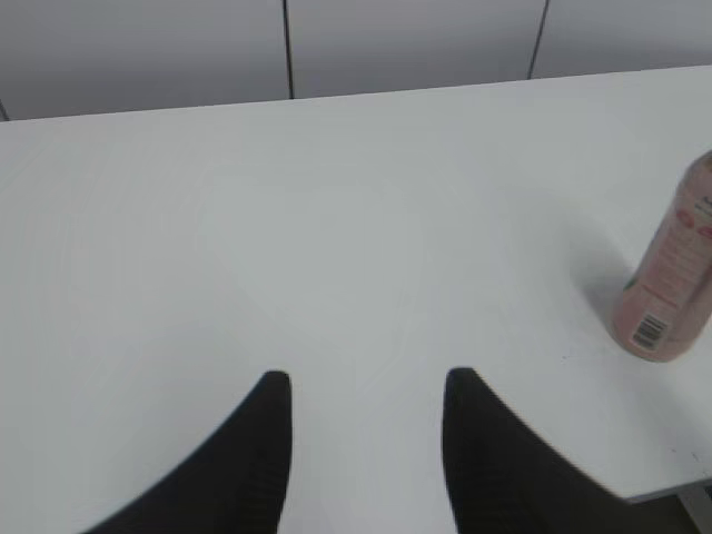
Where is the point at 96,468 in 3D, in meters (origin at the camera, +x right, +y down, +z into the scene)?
(-0.175, 0.148, 0.372)

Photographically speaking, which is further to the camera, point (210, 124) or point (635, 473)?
point (210, 124)

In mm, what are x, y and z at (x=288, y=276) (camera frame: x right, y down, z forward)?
(-62, 25, 501)

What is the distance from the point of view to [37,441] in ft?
1.26

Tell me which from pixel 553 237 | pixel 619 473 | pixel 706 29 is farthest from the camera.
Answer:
pixel 706 29

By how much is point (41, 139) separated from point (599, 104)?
70.2 cm

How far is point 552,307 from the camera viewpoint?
0.48m

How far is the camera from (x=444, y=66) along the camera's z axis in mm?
812

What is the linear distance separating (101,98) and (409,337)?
557 millimetres

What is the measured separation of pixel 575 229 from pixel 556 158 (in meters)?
0.12

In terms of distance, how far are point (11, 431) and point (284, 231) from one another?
0.27 m

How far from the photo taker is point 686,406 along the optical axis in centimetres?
41.4

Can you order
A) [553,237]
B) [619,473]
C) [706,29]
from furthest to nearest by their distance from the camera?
[706,29], [553,237], [619,473]

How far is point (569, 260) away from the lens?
1.716 ft

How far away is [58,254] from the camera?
514mm

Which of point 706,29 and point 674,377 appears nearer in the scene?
point 674,377

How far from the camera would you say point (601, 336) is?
1.508 ft

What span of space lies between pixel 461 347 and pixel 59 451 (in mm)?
303

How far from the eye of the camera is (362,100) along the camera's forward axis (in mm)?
728

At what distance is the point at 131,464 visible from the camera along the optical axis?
375 millimetres

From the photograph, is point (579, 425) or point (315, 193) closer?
point (579, 425)

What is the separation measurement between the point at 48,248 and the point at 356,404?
332 mm

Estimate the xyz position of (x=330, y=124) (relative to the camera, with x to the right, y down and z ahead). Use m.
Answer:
(-0.031, -0.157, 0.686)
